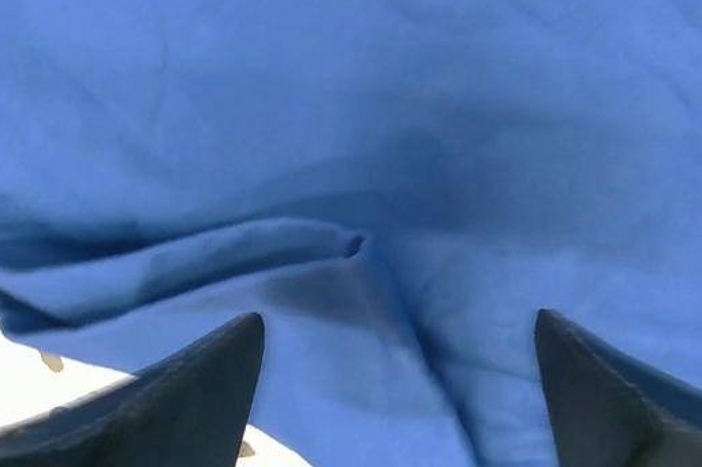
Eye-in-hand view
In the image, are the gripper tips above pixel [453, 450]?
yes
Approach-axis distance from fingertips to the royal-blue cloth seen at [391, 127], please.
5.0 centimetres
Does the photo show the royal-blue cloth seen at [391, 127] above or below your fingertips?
above
